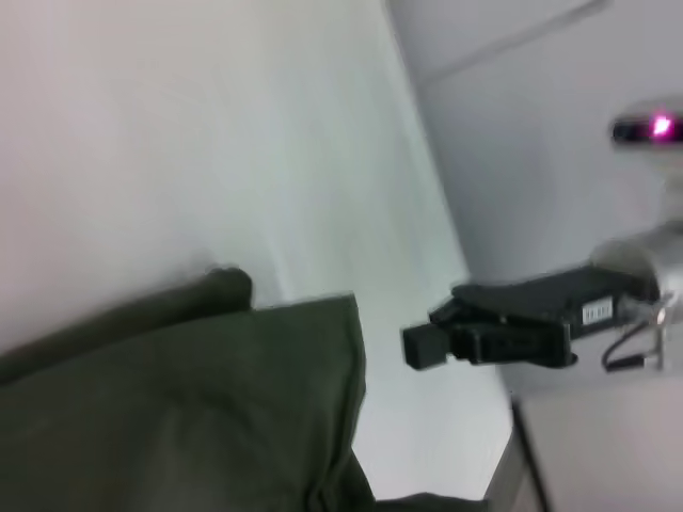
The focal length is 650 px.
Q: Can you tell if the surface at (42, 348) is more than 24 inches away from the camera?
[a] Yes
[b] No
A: [b]
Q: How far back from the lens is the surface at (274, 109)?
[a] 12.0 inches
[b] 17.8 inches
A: [b]
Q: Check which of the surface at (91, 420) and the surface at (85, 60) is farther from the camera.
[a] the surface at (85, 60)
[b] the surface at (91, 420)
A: [a]
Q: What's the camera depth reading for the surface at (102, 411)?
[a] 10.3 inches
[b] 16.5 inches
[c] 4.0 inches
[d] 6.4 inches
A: [a]
